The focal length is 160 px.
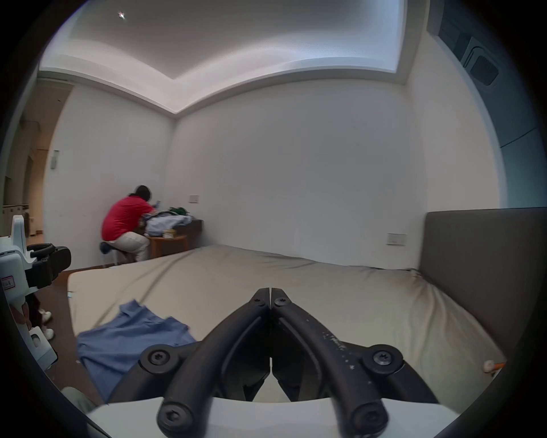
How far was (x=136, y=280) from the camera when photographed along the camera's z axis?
0.620 metres

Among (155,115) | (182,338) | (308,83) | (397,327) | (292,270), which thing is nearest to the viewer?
(182,338)

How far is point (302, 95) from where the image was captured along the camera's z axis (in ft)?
4.404

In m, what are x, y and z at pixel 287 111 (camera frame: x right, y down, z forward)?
(0.139, -1.101, 1.406)

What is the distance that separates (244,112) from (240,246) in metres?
1.509

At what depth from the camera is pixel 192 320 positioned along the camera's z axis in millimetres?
463

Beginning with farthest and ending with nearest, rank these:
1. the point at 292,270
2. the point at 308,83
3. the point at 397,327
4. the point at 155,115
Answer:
the point at 155,115
the point at 308,83
the point at 292,270
the point at 397,327

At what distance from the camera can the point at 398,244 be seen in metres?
1.076

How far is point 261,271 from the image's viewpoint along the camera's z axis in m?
1.038

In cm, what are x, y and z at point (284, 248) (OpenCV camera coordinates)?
(9.6, 26.0, 145.4)

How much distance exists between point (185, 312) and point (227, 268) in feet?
1.774

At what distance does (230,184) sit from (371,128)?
4.922 ft

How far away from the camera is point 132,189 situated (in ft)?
5.414

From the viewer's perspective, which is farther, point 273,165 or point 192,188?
point 192,188

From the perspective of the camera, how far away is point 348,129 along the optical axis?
1.203 metres

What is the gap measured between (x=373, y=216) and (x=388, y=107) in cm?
108.4

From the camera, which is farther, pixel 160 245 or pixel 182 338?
pixel 160 245

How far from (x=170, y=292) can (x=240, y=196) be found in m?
1.165

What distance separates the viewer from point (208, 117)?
1.793 meters

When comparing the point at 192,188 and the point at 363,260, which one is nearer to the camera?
the point at 363,260

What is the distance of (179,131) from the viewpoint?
2.023 meters

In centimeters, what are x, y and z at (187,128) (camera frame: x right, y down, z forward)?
(-127.9, -135.0, 194.6)

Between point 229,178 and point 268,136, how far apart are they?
23.40 inches
